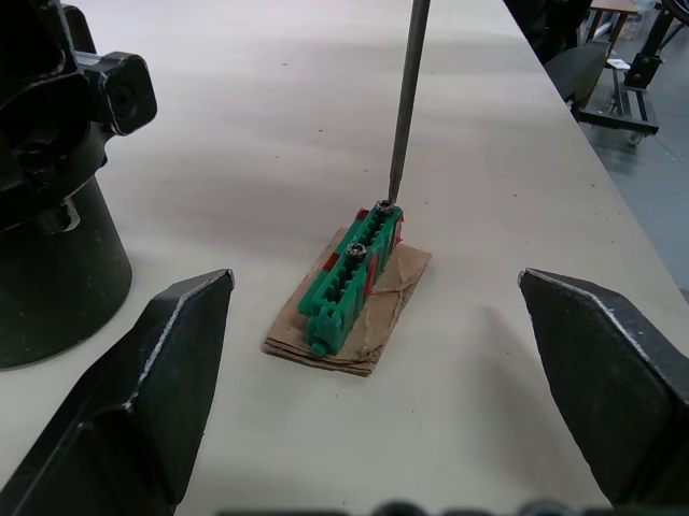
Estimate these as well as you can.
Q: distance from camera to the spot at (237,389)?
A: 0.095 m.
Q: Identify the one closer to the camera: the spot at (231,302) or the spot at (326,431).
A: The spot at (326,431).
Q: Judging from the image, how far is the spot at (231,302) from the spot at (327,376)?
A: 0.035 m.
Q: Is the spot at (467,221) farther from the camera than the spot at (240,418), or is it the other way around?
A: The spot at (467,221).
Q: what is distance of the spot at (327,376) to the camera
A: 0.098 m.
Q: What's the camera's distance to the spot at (172,307)?
A: 0.073 m.
Q: dist the spot at (240,418) to the spot at (326,431)?
A: 0.018 m.
Q: Determine the distance from the spot at (467,221) to the spot at (172,307).
A: 0.104 m.
